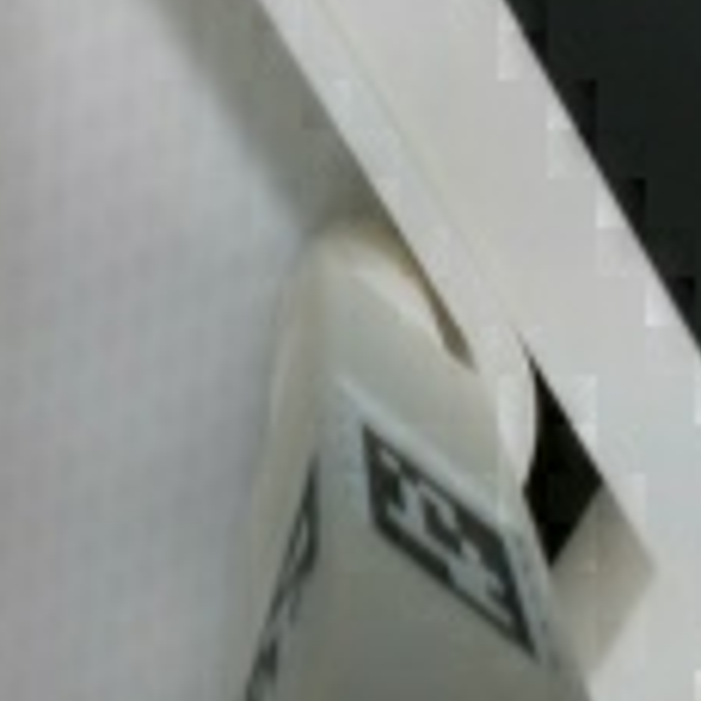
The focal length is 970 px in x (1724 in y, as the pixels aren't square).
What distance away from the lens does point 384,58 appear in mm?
161

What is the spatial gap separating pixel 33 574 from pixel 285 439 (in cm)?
8.1

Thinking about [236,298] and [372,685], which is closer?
[372,685]

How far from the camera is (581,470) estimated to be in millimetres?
203

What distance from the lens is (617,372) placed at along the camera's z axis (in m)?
0.172

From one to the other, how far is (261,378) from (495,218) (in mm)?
55

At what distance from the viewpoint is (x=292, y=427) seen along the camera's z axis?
0.141m

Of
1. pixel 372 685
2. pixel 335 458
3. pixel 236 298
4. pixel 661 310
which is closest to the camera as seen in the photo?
pixel 372 685

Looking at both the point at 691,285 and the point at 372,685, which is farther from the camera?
the point at 691,285

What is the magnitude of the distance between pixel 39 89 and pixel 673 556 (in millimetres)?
128

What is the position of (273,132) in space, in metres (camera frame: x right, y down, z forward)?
(-0.015, -0.024, 0.189)

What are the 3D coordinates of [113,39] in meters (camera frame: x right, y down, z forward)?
(-0.045, -0.033, 0.185)

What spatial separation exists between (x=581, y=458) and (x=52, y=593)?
0.366 ft

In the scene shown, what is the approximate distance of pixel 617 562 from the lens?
0.189m

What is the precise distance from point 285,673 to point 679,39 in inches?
5.03

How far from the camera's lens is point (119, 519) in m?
0.200

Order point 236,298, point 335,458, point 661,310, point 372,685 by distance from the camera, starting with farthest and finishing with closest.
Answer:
point 236,298
point 661,310
point 335,458
point 372,685

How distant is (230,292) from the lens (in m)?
0.194

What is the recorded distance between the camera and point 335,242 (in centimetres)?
17.5

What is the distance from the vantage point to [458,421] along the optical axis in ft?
0.475

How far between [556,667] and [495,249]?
70mm

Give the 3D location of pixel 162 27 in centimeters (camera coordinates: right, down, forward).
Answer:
(-3.5, -3.4, 18.5)

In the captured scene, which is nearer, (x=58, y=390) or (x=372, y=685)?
(x=372, y=685)
